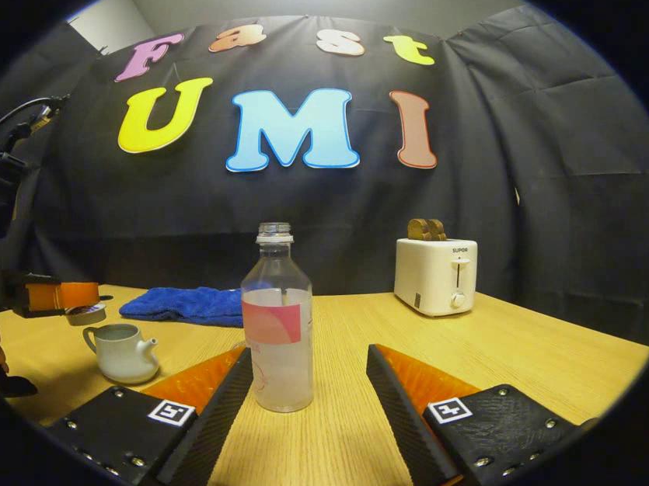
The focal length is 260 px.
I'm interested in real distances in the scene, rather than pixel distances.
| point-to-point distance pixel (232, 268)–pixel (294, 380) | 53.3 cm |
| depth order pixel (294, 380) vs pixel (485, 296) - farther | Pixel (485, 296) |
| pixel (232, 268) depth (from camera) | 65.1 cm |
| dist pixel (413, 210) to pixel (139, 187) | 83.3 cm |
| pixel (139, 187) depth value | 60.7 cm |
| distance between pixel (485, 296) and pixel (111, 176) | 118.5 cm |
